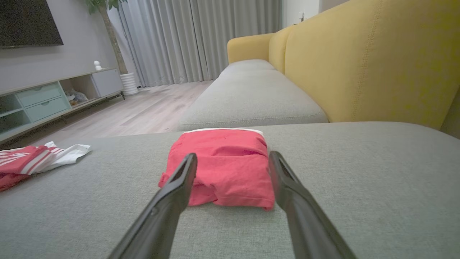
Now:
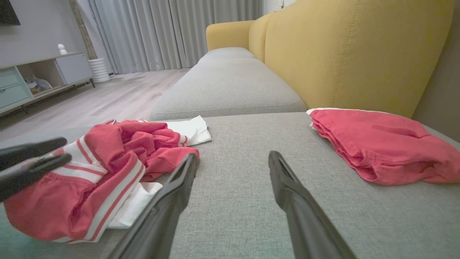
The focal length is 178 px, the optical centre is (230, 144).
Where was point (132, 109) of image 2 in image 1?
[158, 119]
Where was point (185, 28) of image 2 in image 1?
[207, 43]
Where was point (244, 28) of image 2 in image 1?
[264, 41]
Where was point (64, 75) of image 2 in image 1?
[98, 88]
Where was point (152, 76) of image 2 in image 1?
[176, 89]
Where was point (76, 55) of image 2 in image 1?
[110, 70]
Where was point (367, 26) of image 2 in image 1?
[388, 38]
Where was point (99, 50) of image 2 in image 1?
[129, 65]
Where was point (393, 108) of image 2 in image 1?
[419, 119]
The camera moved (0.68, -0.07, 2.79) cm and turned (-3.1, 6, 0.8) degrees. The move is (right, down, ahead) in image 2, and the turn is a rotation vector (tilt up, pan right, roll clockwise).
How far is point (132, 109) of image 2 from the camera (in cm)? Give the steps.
Same point in image 1: (158, 119)
Lens distortion: small
With the camera's turn undone = (158, 119) rotated by (3.1, -6, -0.8) degrees = (134, 109)
Shift in x = 134 - 132 = 2 px, too small to triangulate
Depth by eye ≈ 163.5 cm
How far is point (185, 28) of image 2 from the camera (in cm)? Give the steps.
Same point in image 1: (207, 43)
Lens distortion: small
With the camera's turn undone = (207, 43) rotated by (3.1, -6, -0.8) degrees = (185, 28)
Shift in x = 185 - 185 = 0 px, too small to triangulate
Depth by eye ≈ 313.6 cm
